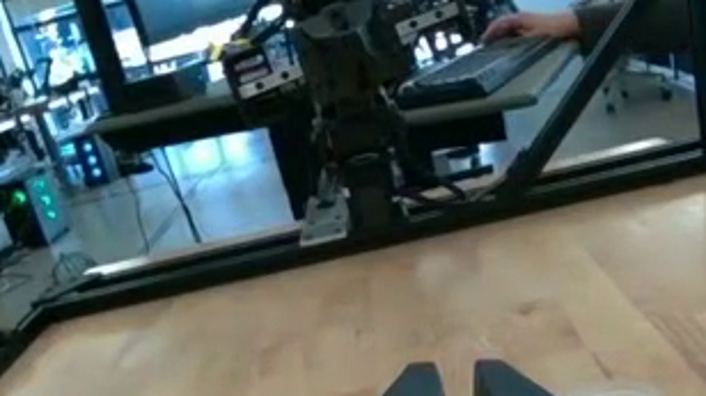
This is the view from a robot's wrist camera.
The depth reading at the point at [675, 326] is 0.47 m.
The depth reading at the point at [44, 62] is 4.84 m.
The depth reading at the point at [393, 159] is 0.76 m.
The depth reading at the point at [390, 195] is 0.77 m.
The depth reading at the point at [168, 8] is 1.24 m.
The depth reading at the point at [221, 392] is 0.54 m.
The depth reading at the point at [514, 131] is 1.08 m.
